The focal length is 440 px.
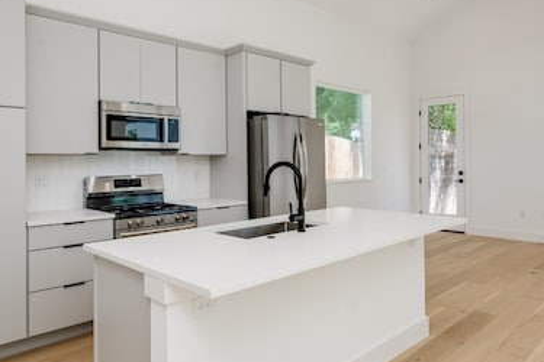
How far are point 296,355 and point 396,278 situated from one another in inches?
36.9

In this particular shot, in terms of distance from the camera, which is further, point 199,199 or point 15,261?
point 199,199

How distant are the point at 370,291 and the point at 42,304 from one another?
2057 mm

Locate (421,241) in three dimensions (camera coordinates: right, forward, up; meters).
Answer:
(0.99, 2.95, -0.39)

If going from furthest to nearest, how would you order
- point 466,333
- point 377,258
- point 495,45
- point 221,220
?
point 495,45
point 221,220
point 466,333
point 377,258

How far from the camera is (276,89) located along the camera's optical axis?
444cm

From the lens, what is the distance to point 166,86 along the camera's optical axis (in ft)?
12.3

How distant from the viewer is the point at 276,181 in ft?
13.9

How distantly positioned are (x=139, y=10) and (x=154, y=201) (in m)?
1.73

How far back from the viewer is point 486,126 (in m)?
6.57

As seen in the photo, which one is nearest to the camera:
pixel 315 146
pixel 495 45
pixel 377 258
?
pixel 377 258

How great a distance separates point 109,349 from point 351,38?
5328mm

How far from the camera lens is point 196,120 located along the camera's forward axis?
158 inches

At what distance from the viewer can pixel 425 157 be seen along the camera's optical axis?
23.9 ft

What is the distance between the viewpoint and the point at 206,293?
135cm

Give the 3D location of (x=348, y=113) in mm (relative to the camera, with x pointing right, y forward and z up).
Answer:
(1126, 6370, 1004)

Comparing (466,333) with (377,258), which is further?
(466,333)

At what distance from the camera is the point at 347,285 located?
242 cm

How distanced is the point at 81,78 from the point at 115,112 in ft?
1.12

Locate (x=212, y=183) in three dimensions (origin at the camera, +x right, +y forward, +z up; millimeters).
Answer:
(-614, 4491, -12)

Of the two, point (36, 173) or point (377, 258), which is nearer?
point (377, 258)

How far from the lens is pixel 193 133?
4012 mm

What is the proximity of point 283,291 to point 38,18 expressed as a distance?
253 cm
